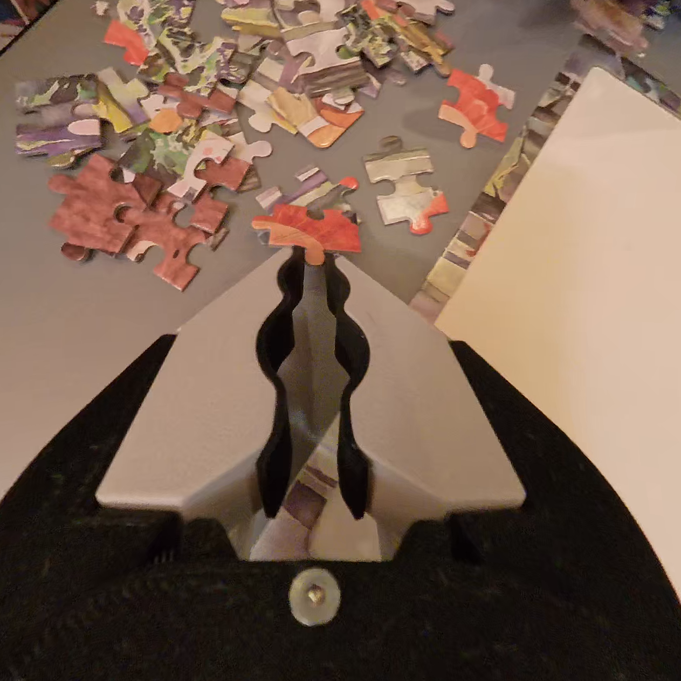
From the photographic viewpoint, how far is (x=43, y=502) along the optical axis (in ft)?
0.21

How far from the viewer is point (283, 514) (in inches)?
6.21

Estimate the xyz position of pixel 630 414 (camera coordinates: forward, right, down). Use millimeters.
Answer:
(190, 120, 29)

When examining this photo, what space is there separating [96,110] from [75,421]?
0.15 metres

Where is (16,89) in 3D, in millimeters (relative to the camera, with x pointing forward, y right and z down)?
(161, -131, -102)

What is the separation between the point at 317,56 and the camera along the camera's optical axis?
18.4 cm

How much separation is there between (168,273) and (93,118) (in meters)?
0.07

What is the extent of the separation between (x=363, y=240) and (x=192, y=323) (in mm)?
101

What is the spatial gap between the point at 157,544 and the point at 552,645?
4.9cm

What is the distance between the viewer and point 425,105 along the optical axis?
19.8 centimetres

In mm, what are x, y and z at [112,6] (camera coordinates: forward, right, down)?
(175, -102, -149)

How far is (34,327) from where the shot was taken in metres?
0.15

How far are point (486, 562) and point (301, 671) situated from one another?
2.7 cm

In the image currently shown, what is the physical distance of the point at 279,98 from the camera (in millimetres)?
180

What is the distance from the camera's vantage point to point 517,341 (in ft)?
0.61

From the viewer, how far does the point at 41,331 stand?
0.15m

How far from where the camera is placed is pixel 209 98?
171 mm
